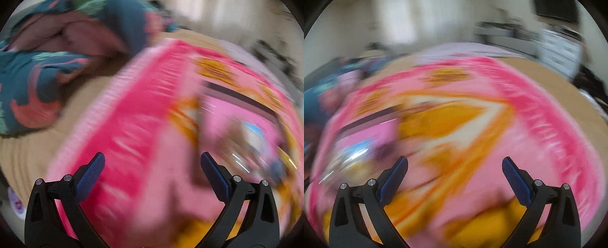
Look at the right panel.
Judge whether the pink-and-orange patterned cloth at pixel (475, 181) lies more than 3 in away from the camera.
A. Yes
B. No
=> A
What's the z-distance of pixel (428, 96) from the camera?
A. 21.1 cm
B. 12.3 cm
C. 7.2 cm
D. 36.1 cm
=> D
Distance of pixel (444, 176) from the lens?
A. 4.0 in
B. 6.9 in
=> B
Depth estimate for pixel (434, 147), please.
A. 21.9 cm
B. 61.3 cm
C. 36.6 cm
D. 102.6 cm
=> A
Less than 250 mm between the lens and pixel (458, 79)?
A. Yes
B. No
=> B
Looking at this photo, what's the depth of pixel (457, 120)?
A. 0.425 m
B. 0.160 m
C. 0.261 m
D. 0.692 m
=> C
